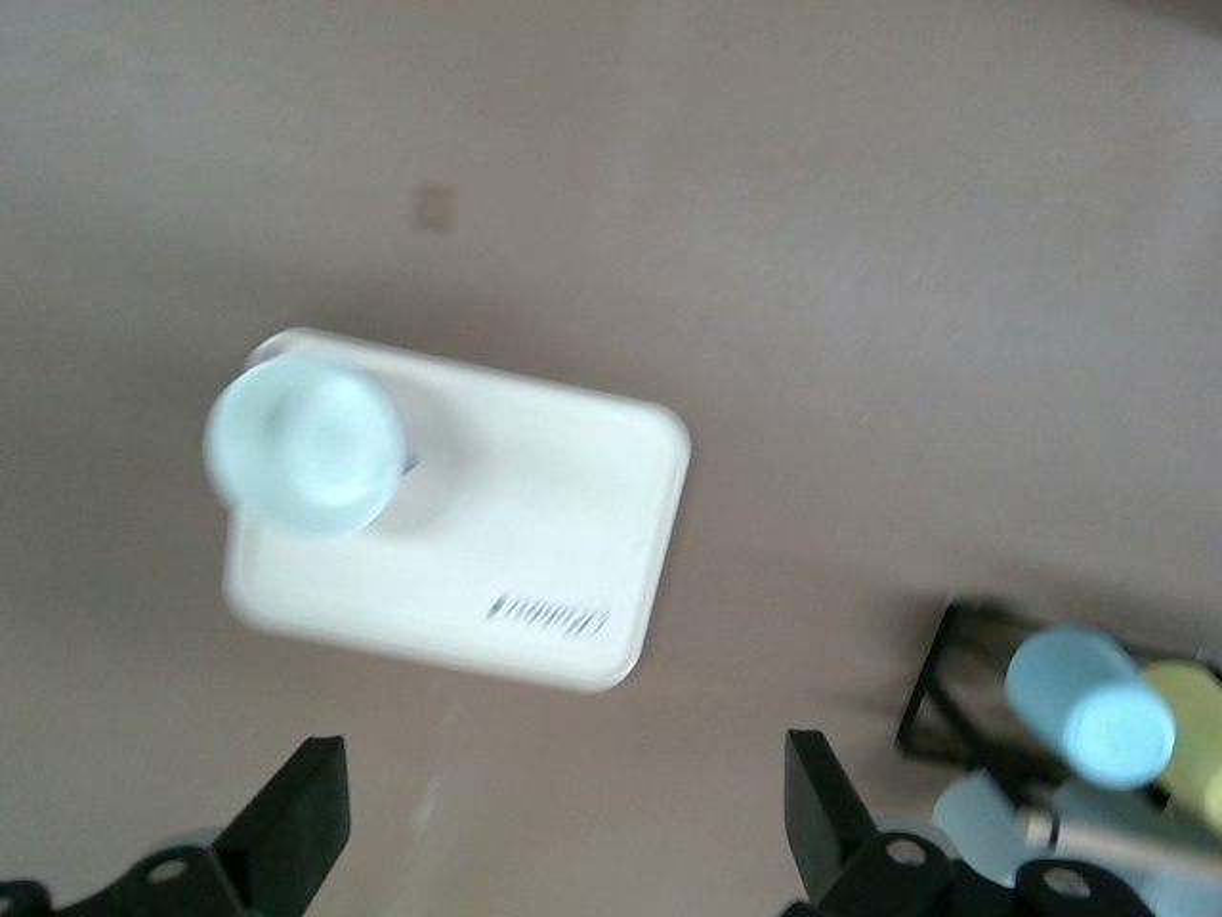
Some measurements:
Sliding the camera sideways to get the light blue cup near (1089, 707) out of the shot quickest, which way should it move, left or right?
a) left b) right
a
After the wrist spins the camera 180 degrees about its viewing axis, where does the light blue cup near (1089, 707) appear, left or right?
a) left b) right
a
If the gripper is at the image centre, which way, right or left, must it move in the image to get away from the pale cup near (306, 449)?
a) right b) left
a
